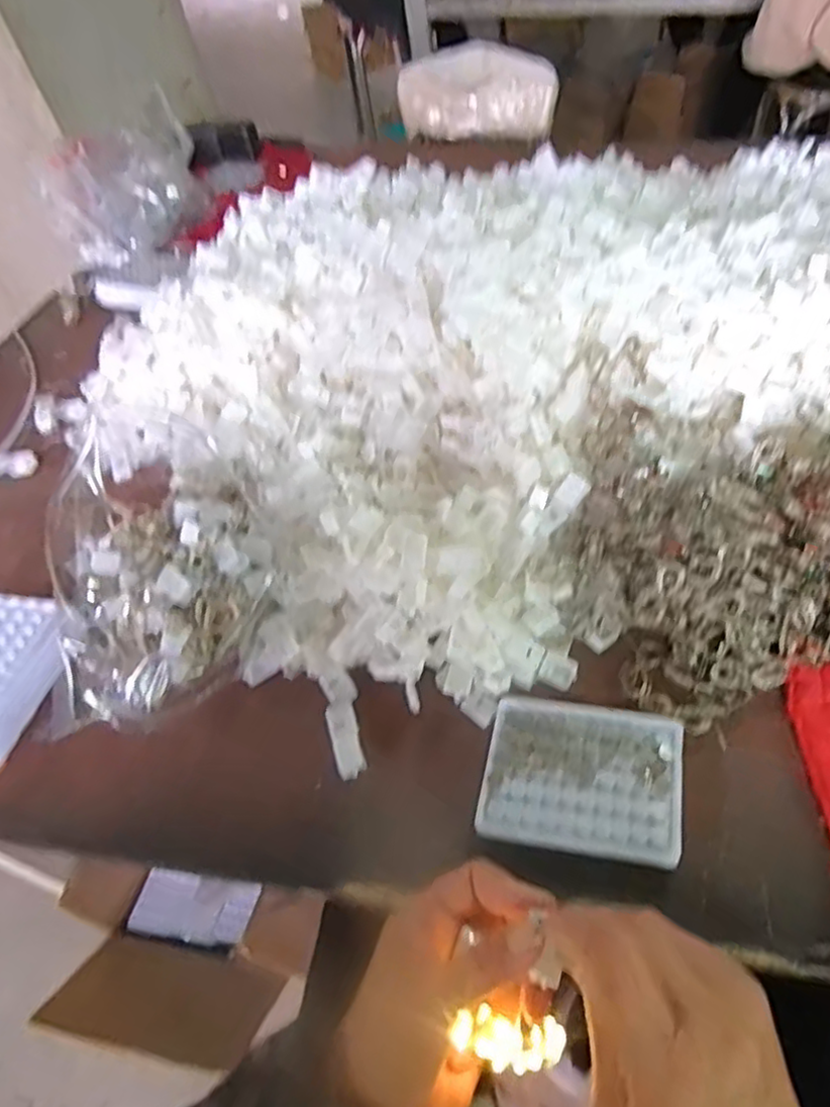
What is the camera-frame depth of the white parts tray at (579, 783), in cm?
46.0
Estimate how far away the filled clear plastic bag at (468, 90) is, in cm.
147.8
